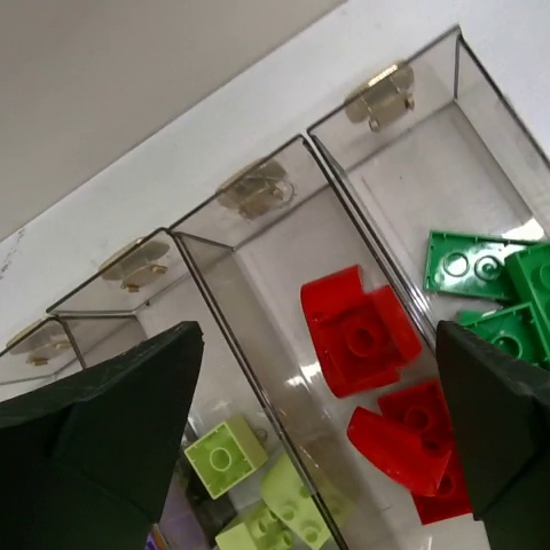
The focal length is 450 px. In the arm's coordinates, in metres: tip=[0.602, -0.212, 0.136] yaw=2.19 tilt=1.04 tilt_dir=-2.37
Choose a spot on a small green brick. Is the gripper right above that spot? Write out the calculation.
Small green brick: at (229, 453)
Where the gripper would land: (355, 333)
Offset right in the image ≈ -0.075 m
Offset up in the image ≈ -0.063 m
Image right, in the arm's axes = (cos(yaw), sin(yaw)) = (cos(2.19), sin(2.19)) = (-0.580, 0.814)
Image up, in the arm's axes = (-sin(yaw), cos(yaw)) = (-0.814, -0.580)
Move = offset right × image right + offset up × image up = -0.075 × (-0.580, 0.814) + (-0.063) × (-0.814, -0.580) = (0.095, -0.025) m
Target = tip + move = (0.602, -0.212) + (0.095, -0.025) = (0.697, -0.237) m
Distance to move = √(0.095² + (-0.025)²) = 0.098 m
Lined up (within 0.02 m)? 0.098 ≥ 0.02, so no
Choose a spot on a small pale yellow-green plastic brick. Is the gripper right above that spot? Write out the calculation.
Small pale yellow-green plastic brick: at (285, 493)
Where the gripper would land: (355, 333)
Offset right in the image ≈ -0.043 m
Offset up in the image ≈ -0.083 m
Image right, in the arm's axes = (cos(yaw), sin(yaw)) = (cos(2.19), sin(2.19)) = (-0.580, 0.814)
Image up, in the arm's axes = (-sin(yaw), cos(yaw)) = (-0.814, -0.580)
Move = offset right × image right + offset up × image up = -0.043 × (-0.580, 0.814) + (-0.083) × (-0.814, -0.580) = (0.093, 0.013) m
Target = tip + move = (0.602, -0.212) + (0.093, 0.013) = (0.695, -0.199) m
Distance to move = √(0.093² + 0.013²) = 0.094 m
Lined up (within 0.02 m)? 0.094 ≥ 0.02, so no
